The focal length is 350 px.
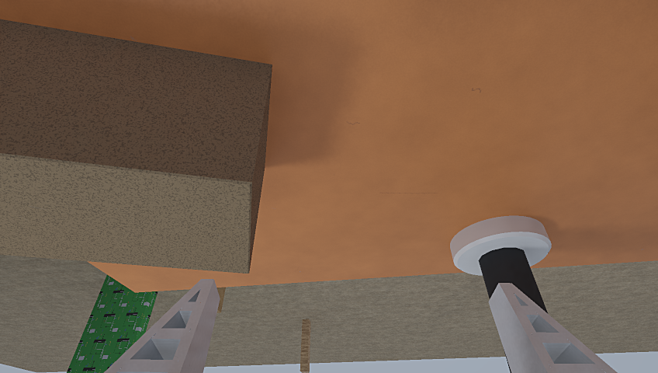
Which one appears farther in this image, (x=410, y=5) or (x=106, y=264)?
(x=106, y=264)

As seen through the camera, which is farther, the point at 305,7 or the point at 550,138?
the point at 550,138

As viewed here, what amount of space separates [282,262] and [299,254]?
0.027 metres

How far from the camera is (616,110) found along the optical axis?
0.737 feet

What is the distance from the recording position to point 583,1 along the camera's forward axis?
0.561ft

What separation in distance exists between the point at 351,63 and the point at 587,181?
0.730 ft

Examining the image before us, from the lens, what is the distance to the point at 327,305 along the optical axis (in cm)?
268.9

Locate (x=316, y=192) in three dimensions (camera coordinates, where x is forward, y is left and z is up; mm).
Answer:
(292, 11, -5)

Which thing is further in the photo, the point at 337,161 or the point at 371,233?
the point at 371,233

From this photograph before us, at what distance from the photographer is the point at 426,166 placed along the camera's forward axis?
26.7 cm

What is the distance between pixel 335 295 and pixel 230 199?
2500mm

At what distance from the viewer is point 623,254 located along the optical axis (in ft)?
1.252

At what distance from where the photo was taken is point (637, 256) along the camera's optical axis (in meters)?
0.385

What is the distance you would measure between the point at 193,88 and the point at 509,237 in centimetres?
28.3

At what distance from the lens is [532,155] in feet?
0.843

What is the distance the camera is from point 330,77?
205 mm

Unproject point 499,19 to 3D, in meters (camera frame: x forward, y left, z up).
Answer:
(0.178, -0.087, 0.085)
